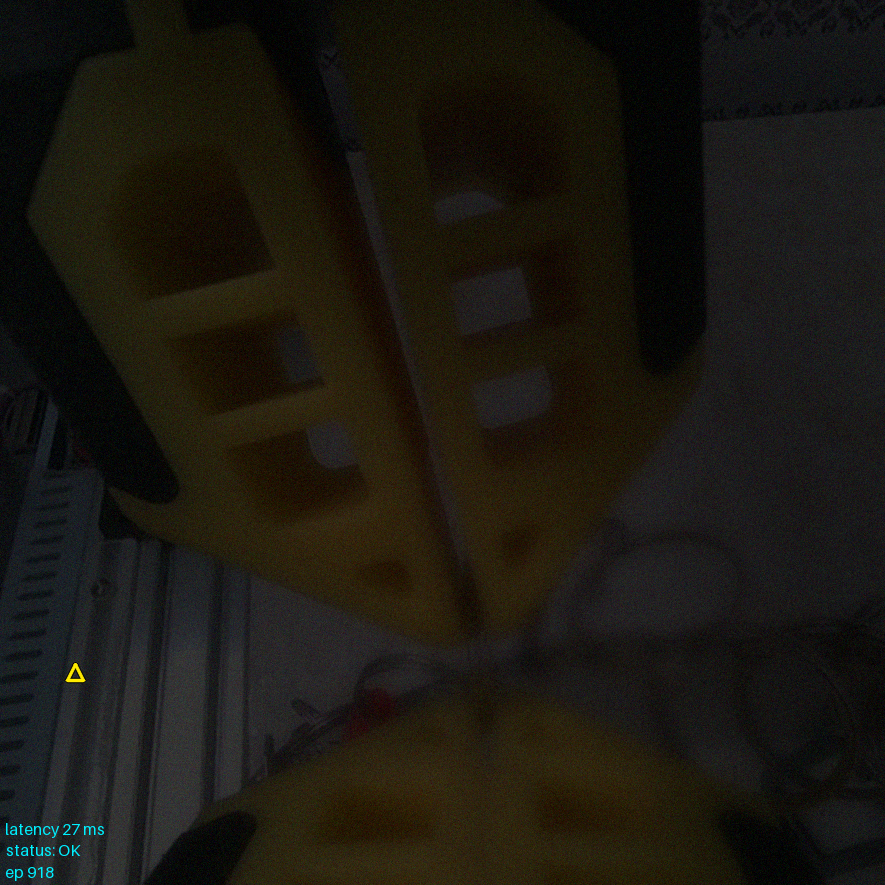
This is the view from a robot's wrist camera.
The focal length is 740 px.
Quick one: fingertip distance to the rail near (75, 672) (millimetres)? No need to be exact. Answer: 343 mm
